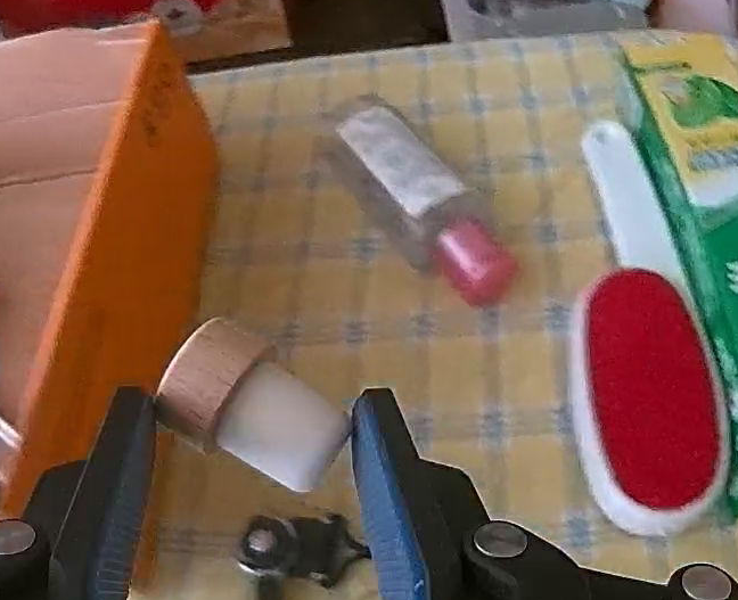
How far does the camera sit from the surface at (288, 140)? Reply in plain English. That's 37.8 centimeters.
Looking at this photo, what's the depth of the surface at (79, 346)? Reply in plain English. The camera is 21.1 centimeters from the surface at (79, 346).
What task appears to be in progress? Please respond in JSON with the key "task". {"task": "grasping a stopper with a wooden top using a gripper"}
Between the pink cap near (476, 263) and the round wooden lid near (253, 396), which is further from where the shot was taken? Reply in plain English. The pink cap, I'd say.
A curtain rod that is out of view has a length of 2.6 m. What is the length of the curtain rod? The curtain rod is 2.6 m long.
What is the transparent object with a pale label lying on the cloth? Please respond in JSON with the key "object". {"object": "bottle"}
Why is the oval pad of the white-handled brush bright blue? The oval pad of the white-handled brush is red, not blue.
